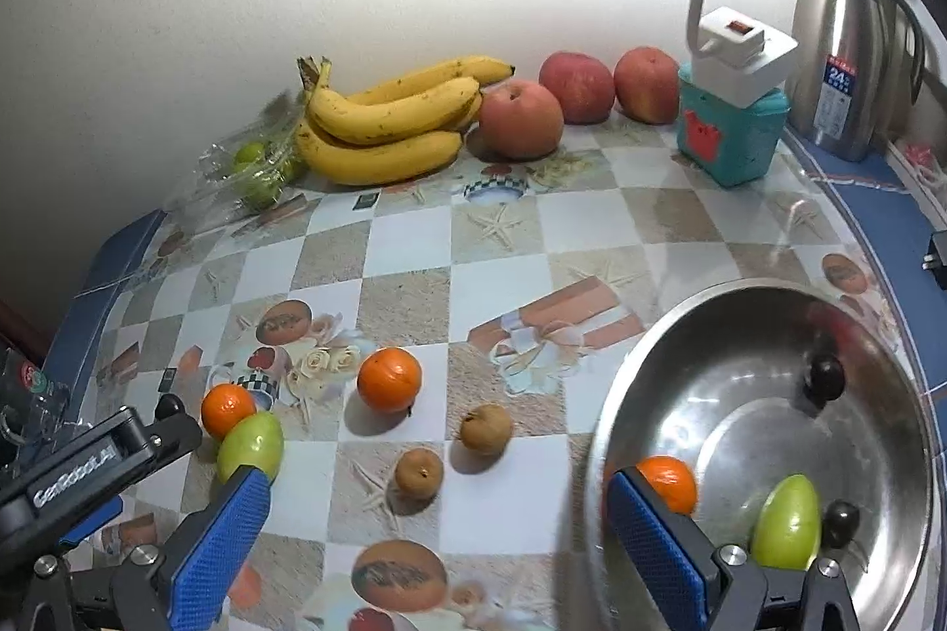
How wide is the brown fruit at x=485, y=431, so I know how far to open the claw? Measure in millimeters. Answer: 25 mm
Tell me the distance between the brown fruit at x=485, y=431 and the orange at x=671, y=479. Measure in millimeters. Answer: 90 mm
